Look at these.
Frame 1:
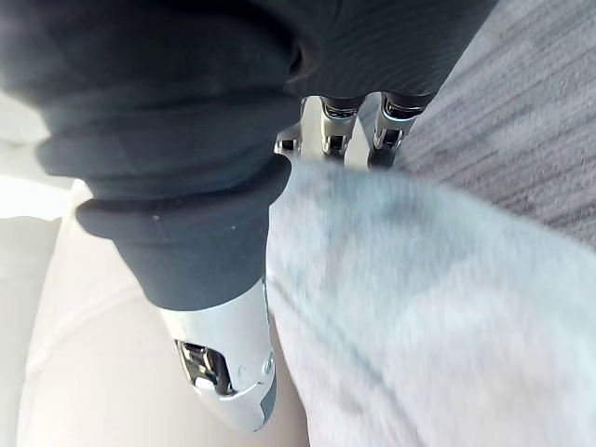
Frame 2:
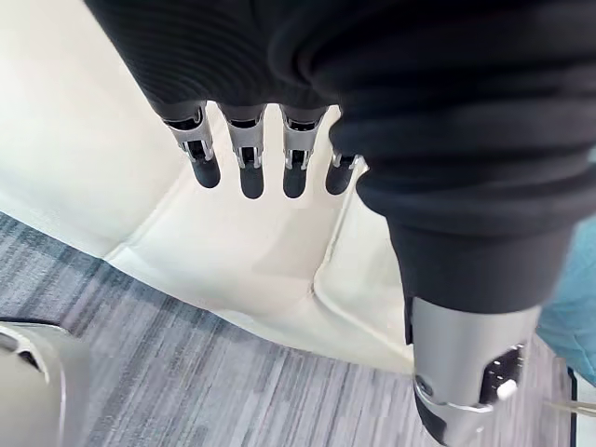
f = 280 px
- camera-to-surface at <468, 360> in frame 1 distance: 9.7 centimeters
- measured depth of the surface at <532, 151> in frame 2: 4.3 centimeters
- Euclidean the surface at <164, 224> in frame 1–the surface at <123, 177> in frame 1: 1.0 centimeters
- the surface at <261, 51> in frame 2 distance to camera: 6.0 centimeters
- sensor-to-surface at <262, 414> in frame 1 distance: 8.5 centimeters
